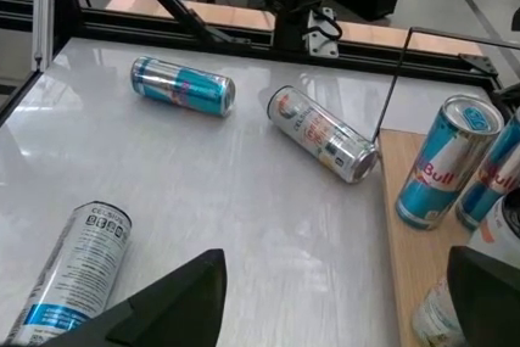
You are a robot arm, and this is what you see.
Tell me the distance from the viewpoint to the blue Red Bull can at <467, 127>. 317 mm
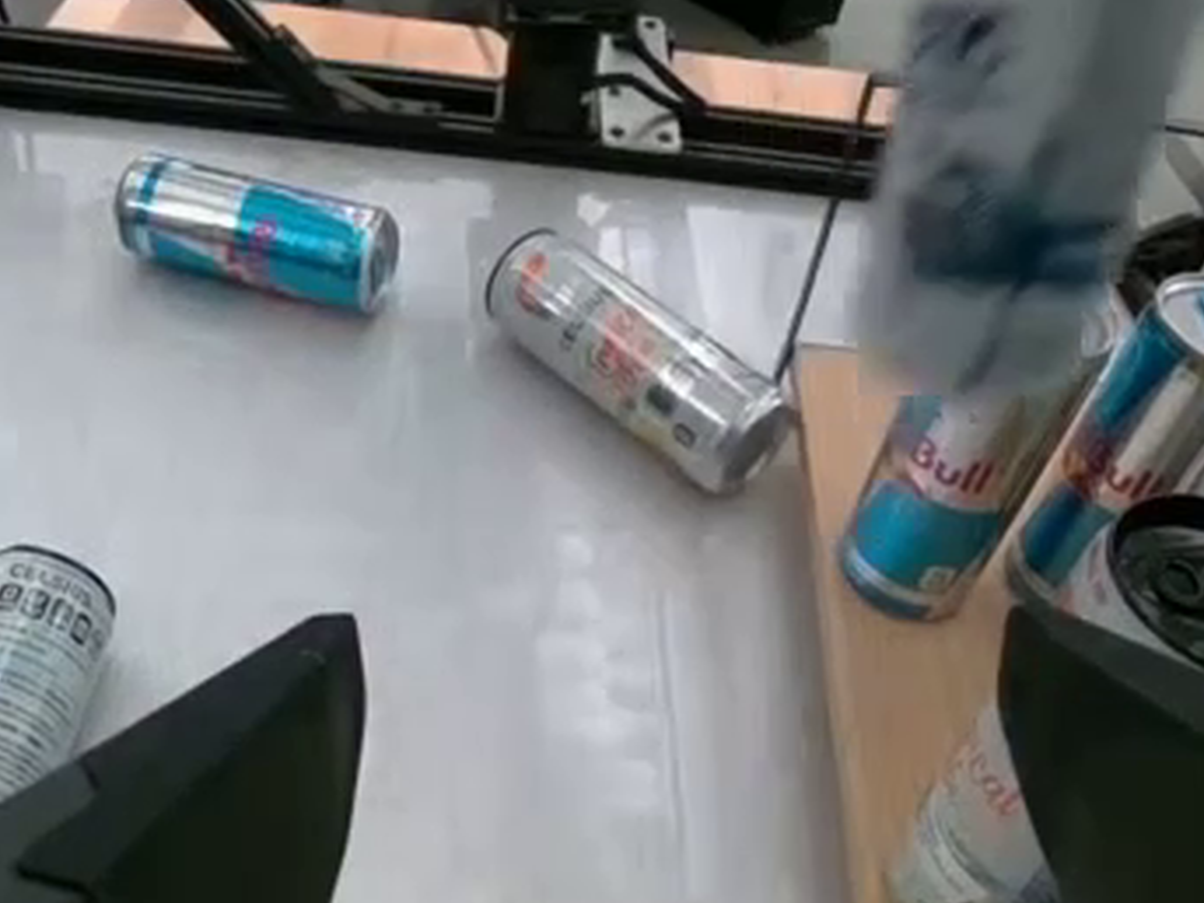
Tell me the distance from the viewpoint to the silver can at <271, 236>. 556 mm
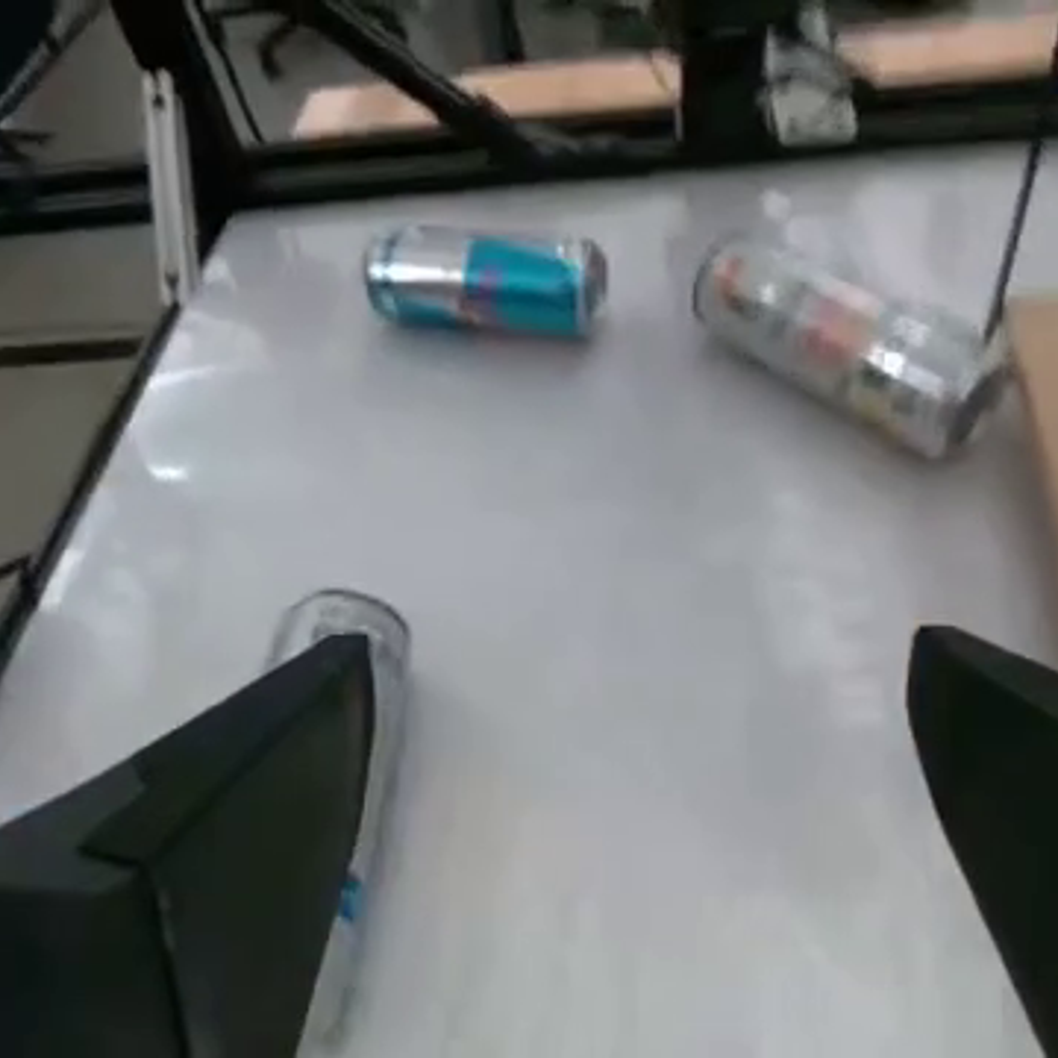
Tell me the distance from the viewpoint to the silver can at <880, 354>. 437 mm
